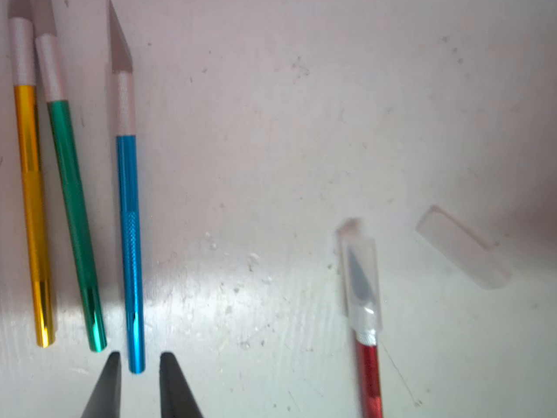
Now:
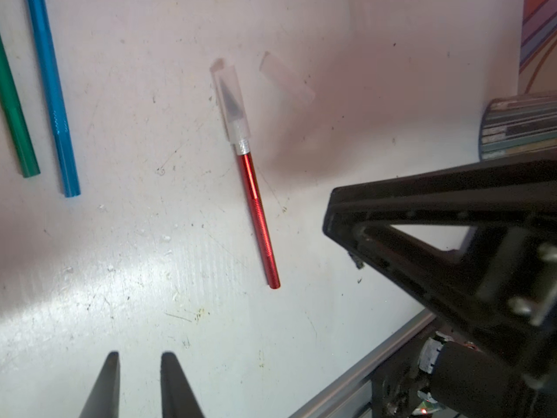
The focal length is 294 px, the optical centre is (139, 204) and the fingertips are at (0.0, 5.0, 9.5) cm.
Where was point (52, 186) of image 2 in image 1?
[118, 359]
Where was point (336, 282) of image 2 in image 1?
out of view
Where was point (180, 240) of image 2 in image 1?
out of view
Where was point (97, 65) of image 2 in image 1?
[186, 232]
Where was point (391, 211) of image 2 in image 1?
out of view
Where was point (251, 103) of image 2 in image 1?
[393, 271]
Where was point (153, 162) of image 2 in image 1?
[237, 335]
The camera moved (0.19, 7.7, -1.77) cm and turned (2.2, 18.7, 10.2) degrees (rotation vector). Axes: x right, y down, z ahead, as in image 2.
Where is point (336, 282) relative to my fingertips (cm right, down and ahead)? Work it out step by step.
Match in image 1: out of view, so can't triangulate
Depth by eye ≈ 24.3 cm
Right of the camera ≈ 16.3 cm
Down from the camera ≈ 6.1 cm
From the fingertips = (right, down, depth) - fingertips = (16.3, 6.1, 24.3) - (0.0, 5.0, 9.5) = (16.3, 1.1, 14.8) cm
Would the fingertips close on that exact spot? no
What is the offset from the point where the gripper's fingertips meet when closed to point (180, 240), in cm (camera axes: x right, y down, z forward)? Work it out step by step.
Match in image 1: out of view, so can't triangulate
Depth by eye ≈ 16.9 cm
Right of the camera = (x - centre x) · depth / focal length = (180 - 139) · 16.9 / 294 = 2.4 cm
Down from the camera = (y - centre y) · depth / focal length = (240 - 204) · 16.9 / 294 = 2.1 cm
From the fingertips = (right, down, depth) - fingertips = (2.4, 2.1, 16.9) - (0.0, 5.0, 9.5) = (2.4, -2.9, 7.4) cm
Would the fingertips close on that exact spot? no
